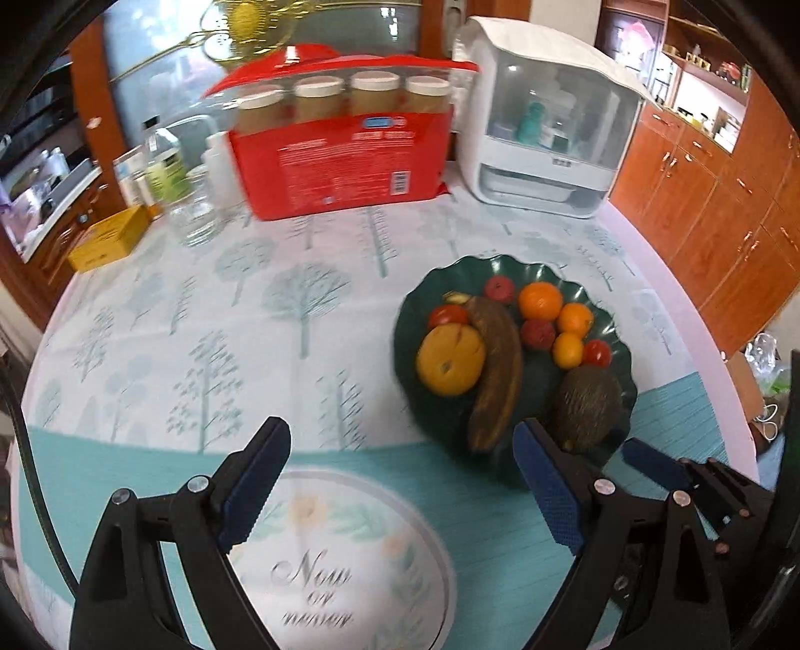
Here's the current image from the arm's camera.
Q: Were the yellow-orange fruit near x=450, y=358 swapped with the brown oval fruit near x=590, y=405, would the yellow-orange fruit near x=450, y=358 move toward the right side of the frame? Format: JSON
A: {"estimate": "yes"}
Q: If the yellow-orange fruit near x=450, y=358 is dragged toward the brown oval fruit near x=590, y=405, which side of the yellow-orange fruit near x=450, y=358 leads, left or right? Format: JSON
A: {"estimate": "right"}
